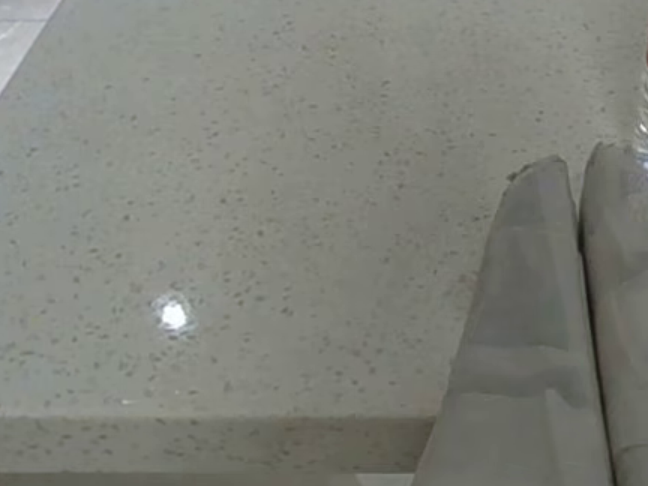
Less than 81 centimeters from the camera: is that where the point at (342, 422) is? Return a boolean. True
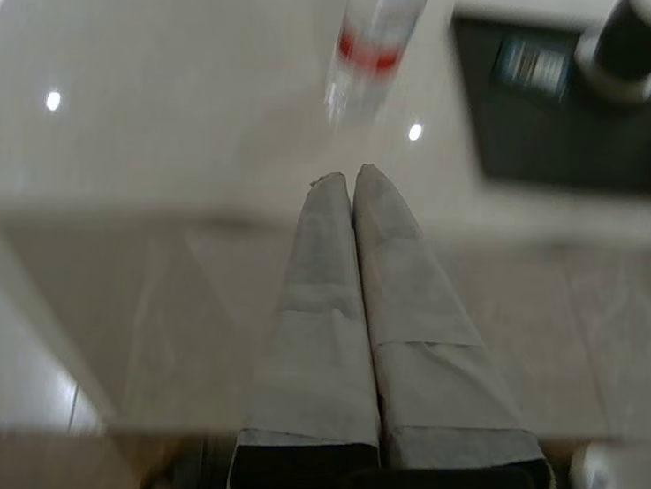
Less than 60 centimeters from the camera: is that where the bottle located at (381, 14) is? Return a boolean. True
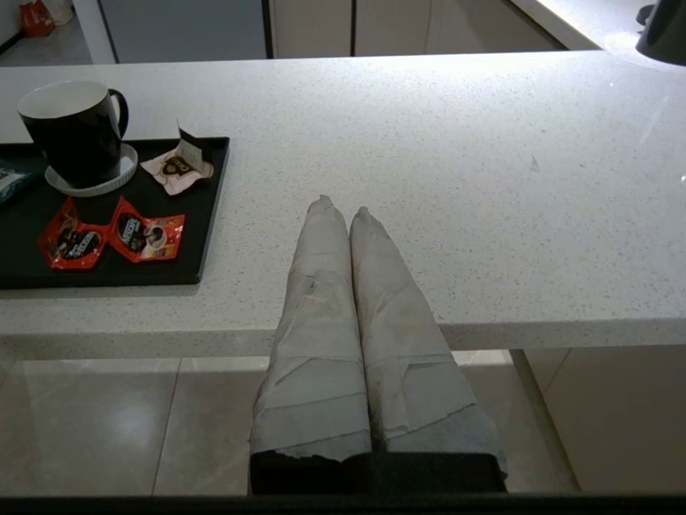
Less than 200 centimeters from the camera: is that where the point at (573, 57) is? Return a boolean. True
